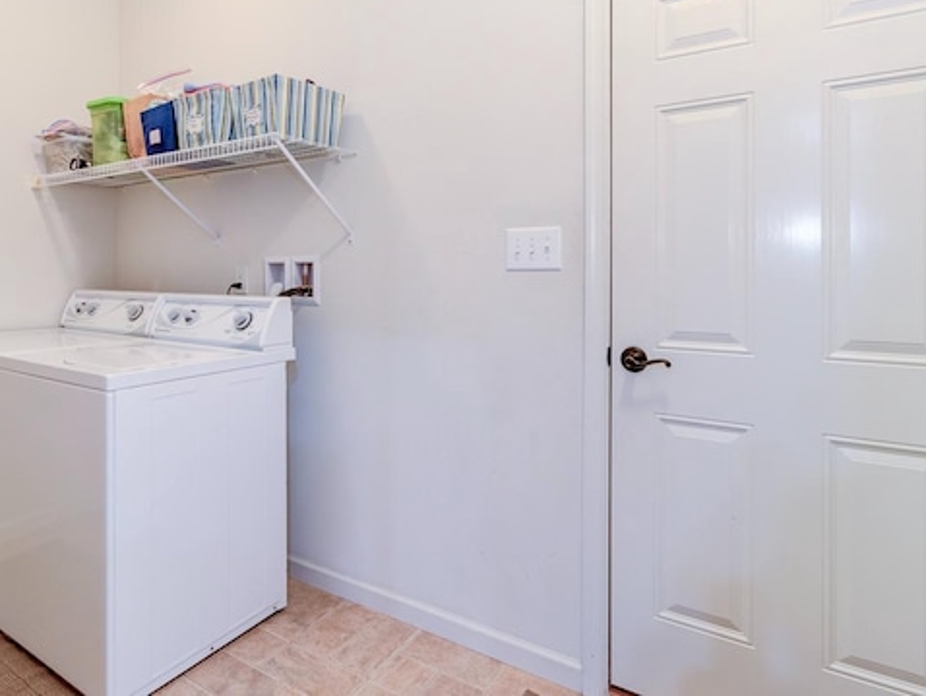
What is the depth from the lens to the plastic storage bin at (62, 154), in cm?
236.5
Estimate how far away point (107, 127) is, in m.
2.189
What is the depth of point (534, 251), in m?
1.565
